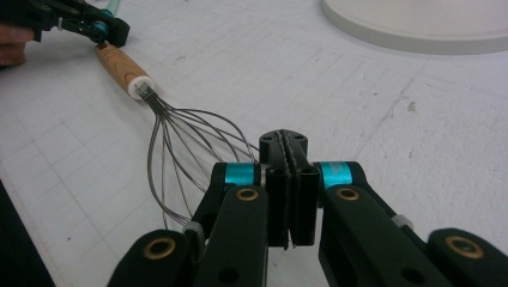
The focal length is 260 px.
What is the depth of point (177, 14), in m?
0.32
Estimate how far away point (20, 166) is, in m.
0.18
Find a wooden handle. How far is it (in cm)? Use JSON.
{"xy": [129, 74], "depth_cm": 20.5}
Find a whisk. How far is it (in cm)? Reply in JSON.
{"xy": [197, 140], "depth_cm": 17.6}
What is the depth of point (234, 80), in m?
0.21
